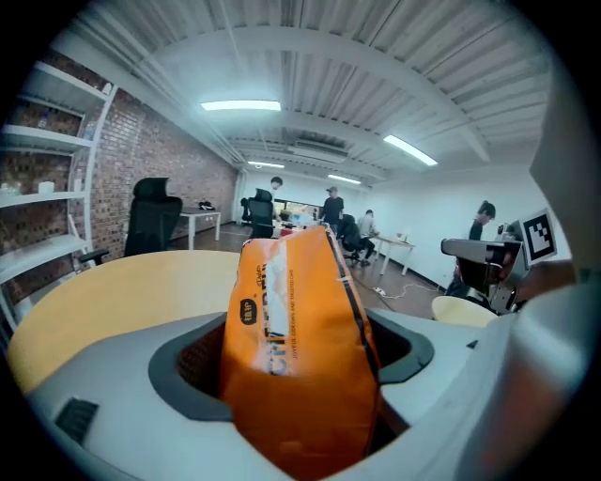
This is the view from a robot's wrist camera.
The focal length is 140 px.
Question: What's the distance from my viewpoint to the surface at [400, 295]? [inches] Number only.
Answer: 72.1

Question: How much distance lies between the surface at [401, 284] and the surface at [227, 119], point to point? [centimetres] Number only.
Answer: 471.9

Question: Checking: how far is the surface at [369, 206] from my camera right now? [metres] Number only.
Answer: 4.616

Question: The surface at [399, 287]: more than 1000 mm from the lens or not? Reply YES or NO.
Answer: YES

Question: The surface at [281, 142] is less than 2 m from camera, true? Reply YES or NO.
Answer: NO

